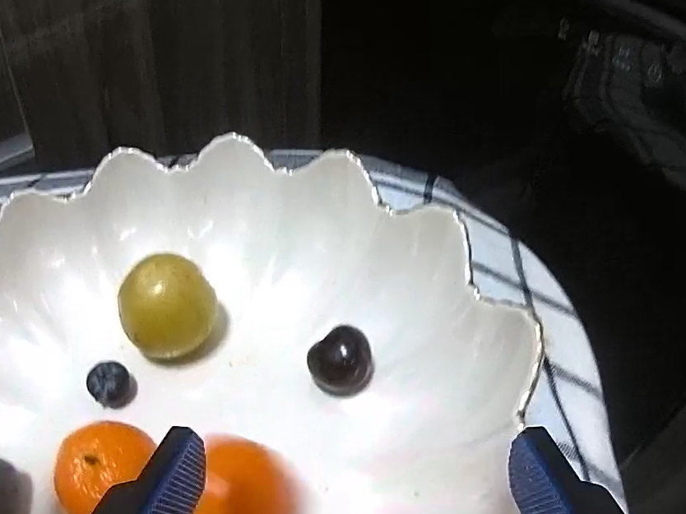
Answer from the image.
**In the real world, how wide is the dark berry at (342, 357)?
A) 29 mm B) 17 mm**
A)

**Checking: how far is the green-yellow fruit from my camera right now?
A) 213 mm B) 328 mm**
A)

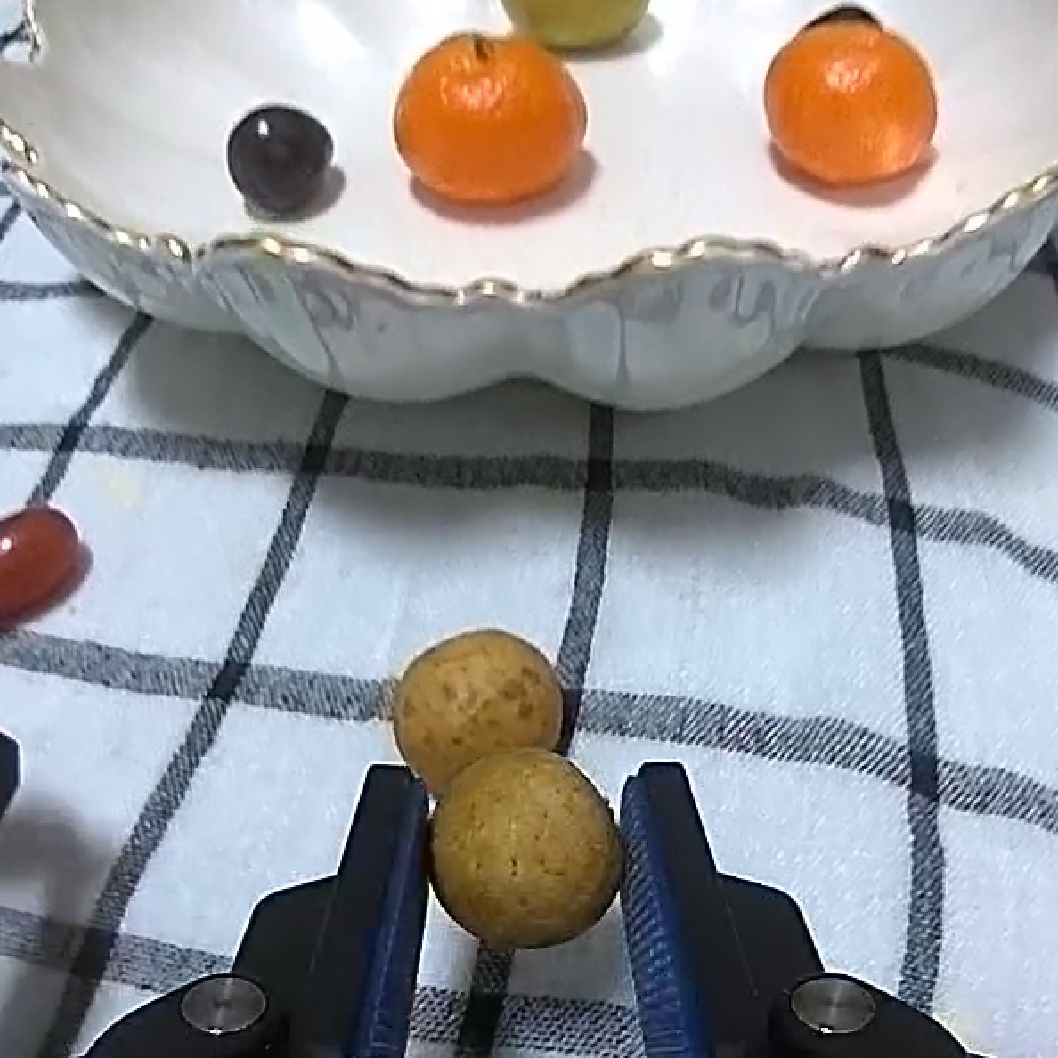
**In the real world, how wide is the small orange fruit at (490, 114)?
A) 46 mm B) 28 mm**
A)

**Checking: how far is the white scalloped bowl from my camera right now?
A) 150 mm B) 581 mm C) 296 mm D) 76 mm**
A)

